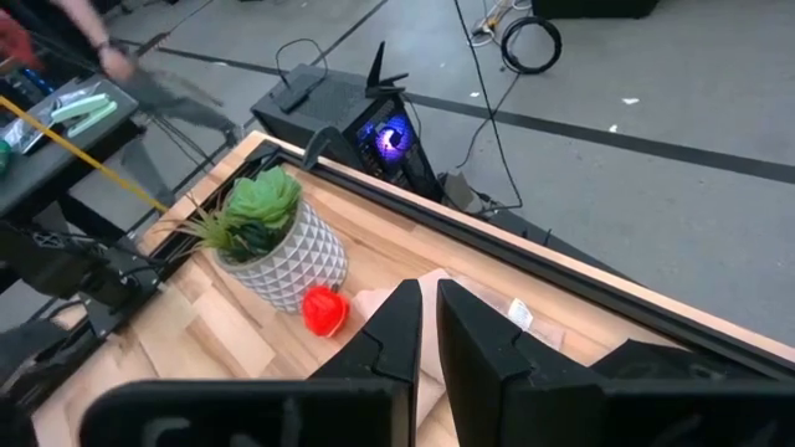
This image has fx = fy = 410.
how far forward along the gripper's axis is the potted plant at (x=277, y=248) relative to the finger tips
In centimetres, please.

32.8 cm

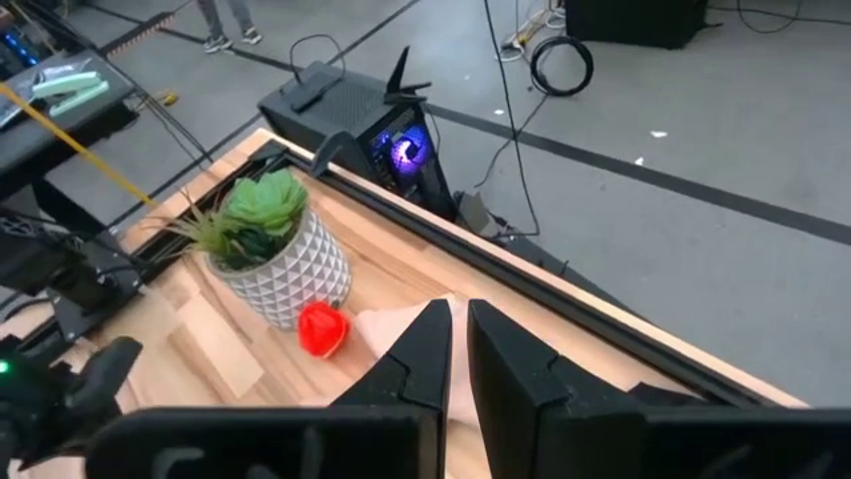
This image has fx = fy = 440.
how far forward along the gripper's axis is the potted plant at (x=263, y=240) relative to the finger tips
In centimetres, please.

32.8 cm

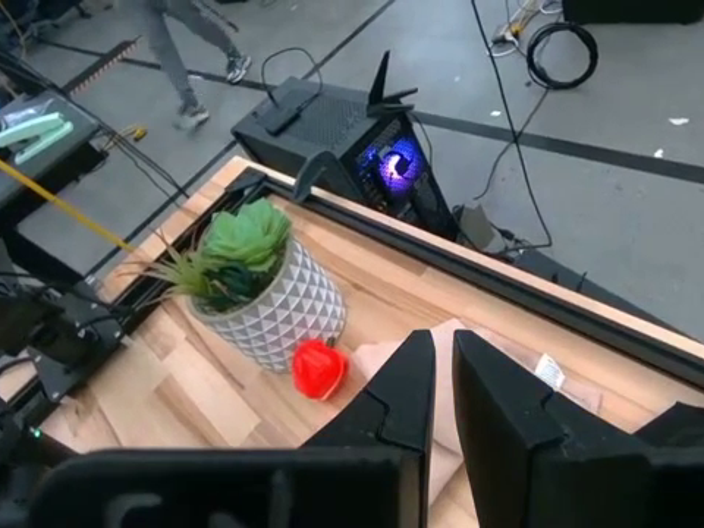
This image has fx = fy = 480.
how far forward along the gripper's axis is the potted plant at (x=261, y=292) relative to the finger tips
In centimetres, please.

33.5 cm

